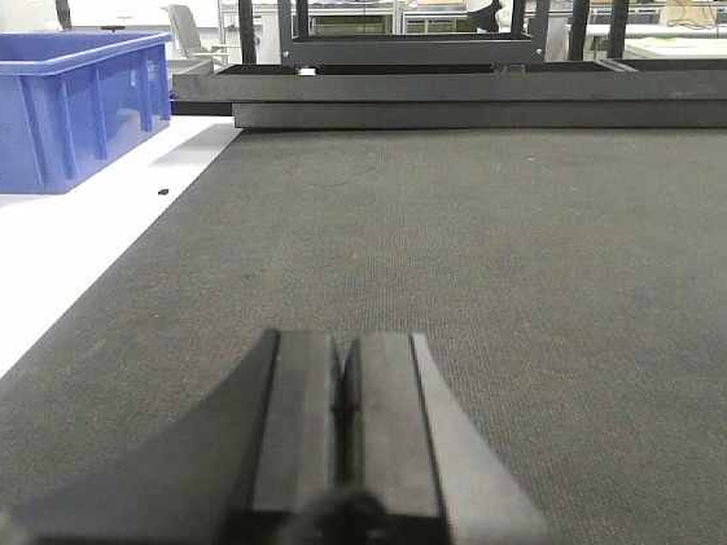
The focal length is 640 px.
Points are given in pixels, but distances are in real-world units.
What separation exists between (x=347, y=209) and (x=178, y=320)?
0.265m

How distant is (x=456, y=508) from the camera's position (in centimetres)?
7.4

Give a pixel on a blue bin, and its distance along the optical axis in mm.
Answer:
[40,110], 757 mm

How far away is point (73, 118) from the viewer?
2.642 feet

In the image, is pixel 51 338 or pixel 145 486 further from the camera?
pixel 51 338

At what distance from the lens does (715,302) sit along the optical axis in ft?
1.535

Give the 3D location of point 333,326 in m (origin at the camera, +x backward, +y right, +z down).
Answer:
(-0.434, -0.020, 0.037)

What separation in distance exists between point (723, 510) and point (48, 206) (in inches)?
28.99

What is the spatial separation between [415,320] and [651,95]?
0.716 metres

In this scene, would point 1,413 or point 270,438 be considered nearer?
point 270,438

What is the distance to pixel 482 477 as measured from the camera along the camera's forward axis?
8.0 centimetres

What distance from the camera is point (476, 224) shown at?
2.023ft

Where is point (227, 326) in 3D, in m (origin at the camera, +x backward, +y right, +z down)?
(-0.433, -0.092, 0.037)

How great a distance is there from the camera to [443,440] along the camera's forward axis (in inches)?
3.46

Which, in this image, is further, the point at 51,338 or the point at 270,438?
the point at 51,338

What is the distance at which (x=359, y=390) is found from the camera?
0.316 feet

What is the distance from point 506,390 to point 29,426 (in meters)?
0.258

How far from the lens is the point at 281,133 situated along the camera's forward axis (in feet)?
3.212
